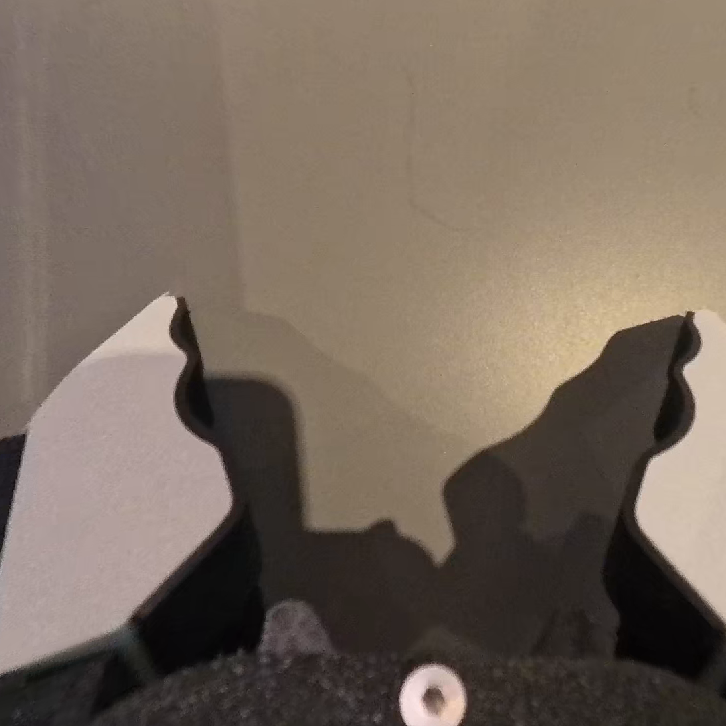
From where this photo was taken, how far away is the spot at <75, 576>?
0.070 m
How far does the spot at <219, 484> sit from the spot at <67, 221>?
0.105 m
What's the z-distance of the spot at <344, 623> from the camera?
0.134 m
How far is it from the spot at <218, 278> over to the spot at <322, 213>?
0.031 m
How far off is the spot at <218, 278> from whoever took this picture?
0.144 m
